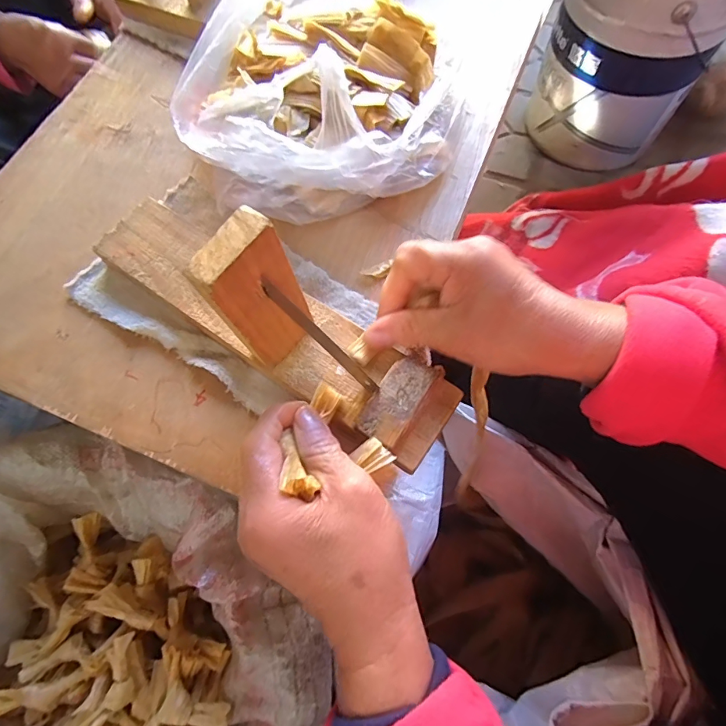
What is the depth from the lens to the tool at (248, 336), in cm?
24.6
